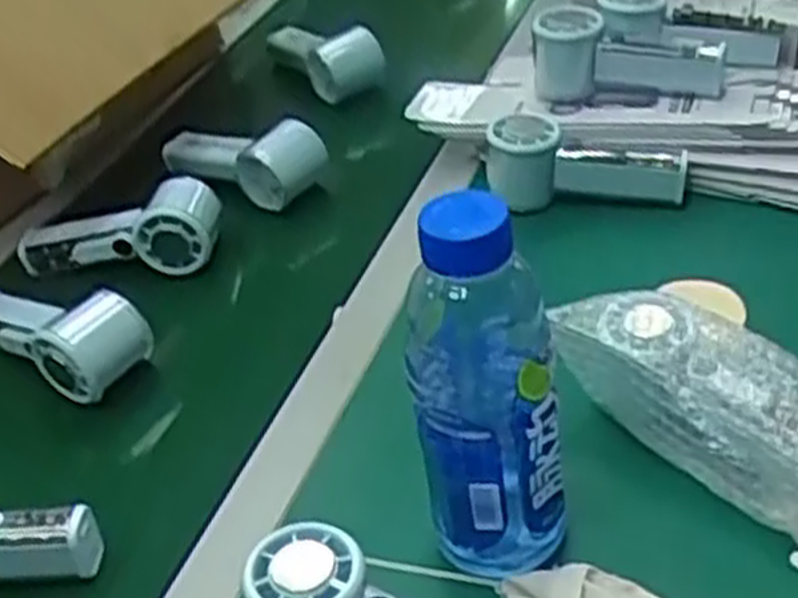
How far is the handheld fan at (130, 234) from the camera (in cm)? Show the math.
Opposite edges: (28, 274), (221, 202)
Physical span ≈ 15.9 cm
Span in the image = sqrt((221 - 28)^2 + (274 - 202)^2) = 206 px
Focal length ≈ 1050 px
Depth = focal length * physical span / span in the image = 1050 * 15.9 / 206 = 81.0 cm
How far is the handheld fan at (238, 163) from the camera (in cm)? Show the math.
Opposite edges: (167, 169), (327, 149)
Physical span ≈ 13.7 cm
Span in the image = sqrt((327 - 167)^2 + (169 - 149)^2) = 161 px
Depth = focal length * physical span / span in the image = 1050 * 13.7 / 161 = 89.3 cm
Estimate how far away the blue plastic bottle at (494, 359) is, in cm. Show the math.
Opposite edges: (462, 188), (499, 578)
Physical span ≈ 19.0 cm
Span in the image = sqrt((499 - 462)^2 + (578 - 188)^2) = 392 px
Depth = focal length * physical span / span in the image = 1050 * 19.0 / 392 = 50.9 cm
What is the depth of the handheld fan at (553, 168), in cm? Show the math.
Opposite edges: (482, 161), (687, 161)
Physical span ≈ 15.9 cm
Span in the image = 687 - 482 = 205 px
Depth = focal length * physical span / span in the image = 1050 * 15.9 / 205 = 81.4 cm
